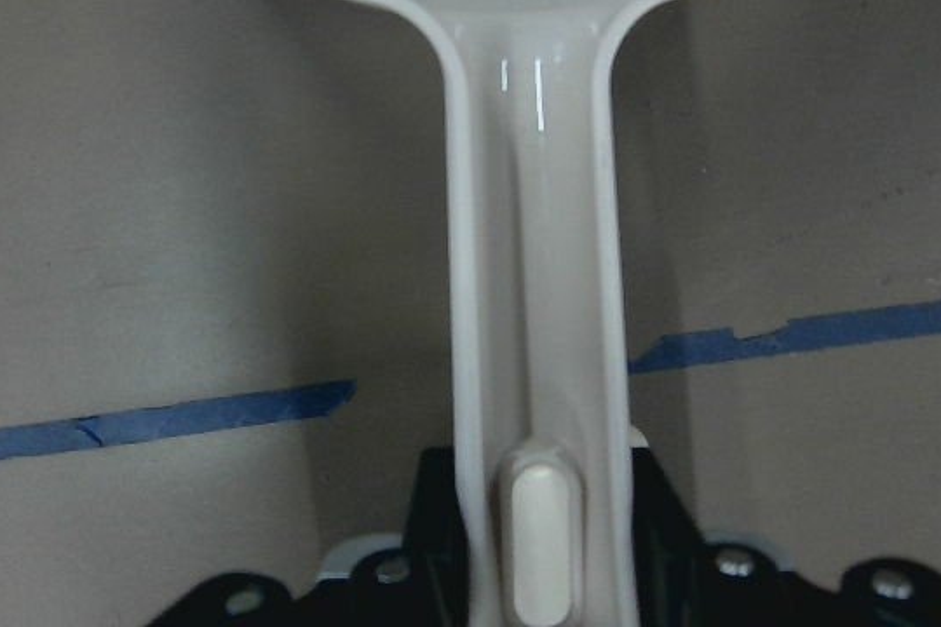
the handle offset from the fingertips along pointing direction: 0.5 cm.
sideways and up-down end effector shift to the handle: 0.1 cm to the right, 2.8 cm up.
